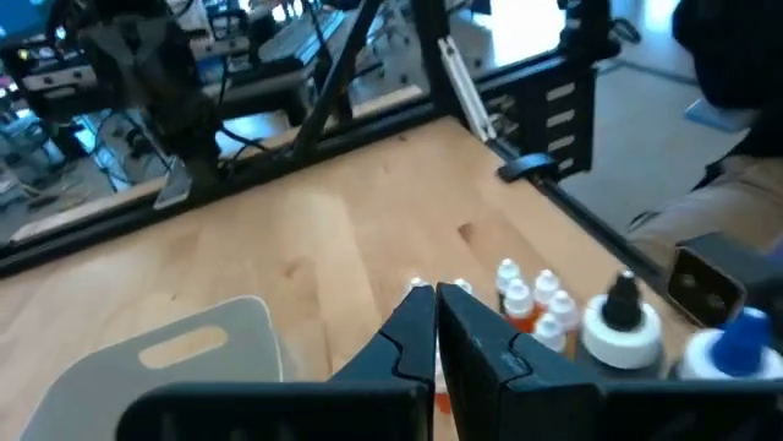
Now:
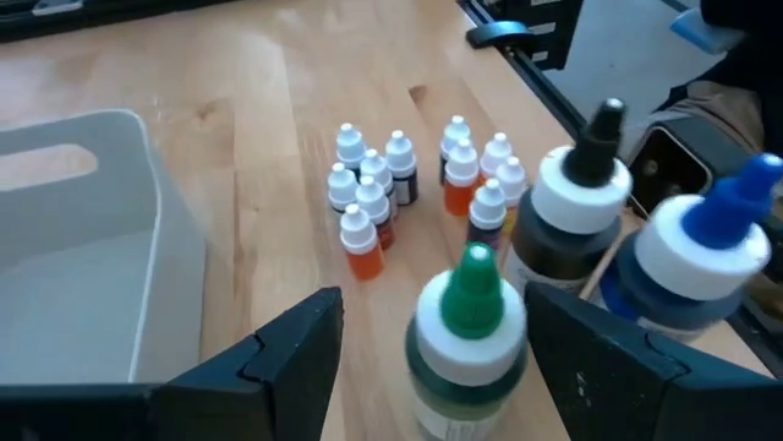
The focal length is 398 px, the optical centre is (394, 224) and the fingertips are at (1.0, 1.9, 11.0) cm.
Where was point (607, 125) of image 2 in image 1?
[625, 288]
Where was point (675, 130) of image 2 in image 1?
[700, 249]
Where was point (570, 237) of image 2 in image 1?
[622, 371]
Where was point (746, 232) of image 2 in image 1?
[760, 363]
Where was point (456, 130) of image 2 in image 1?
[507, 270]
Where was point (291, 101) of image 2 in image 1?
[359, 252]
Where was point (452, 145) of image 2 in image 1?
[505, 283]
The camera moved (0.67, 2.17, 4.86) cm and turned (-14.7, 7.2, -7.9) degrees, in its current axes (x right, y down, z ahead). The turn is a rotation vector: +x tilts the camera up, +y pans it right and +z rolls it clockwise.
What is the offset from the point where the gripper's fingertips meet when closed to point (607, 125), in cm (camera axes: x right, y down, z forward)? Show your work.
Same point in image 1: (625, 288)
Lens distortion: small
With the camera's turn undone = (625, 288) rotated by (14.7, -7.2, 7.9) degrees = (556, 210)
Parallax in y = 210 - 125 = 85 px
Pixels from centre = 210 - 224 = -14 px
Depth = (focal length · move down - pixels from centre · move ahead) / parallax = (398 · 2.17 - (-14) · 4.86) / 85 = (863.66 - (-68.04)) / 85 = 931.7 / 85 = 11.0 cm
Right of the camera = (x - centre x) · depth / focal length = (607 - 394) · 11.0 / 398 = 5.9 cm
Down from the camera = (y - centre y) · depth / focal length = (125 - 224) · 11.0 / 398 = -2.7 cm
From the fingertips = (right, down, depth) - fingertips = (5.9, -2.7, 11.0) - (1.0, 1.9, 11.0) = (4.9, -4.6, 0.0) cm
Between the fingers? no
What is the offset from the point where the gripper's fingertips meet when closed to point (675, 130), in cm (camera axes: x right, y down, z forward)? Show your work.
Same point in image 1: (700, 249)
Lens distortion: small
With the camera's turn undone = (700, 249) rotated by (14.7, -7.2, 7.9) degrees = (629, 184)
Parallax in y = 184 - 130 = 54 px
Pixels from centre = 184 - 224 = -40 px
Depth = (focal length · move down - pixels from centre · move ahead) / parallax = (398 · 2.17 - (-40) · 4.86) / 54 = (863.66 - (-194.4)) / 54 = 1058.06 / 54 = 19.6 cm
Right of the camera ≈ 14.0 cm
Down from the camera ≈ -4.7 cm
From the fingertips = (right, down, depth) - fingertips = (14.0, -4.7, 19.6) - (1.0, 1.9, 11.0) = (13.0, -6.6, 8.6) cm
Between the fingers? no
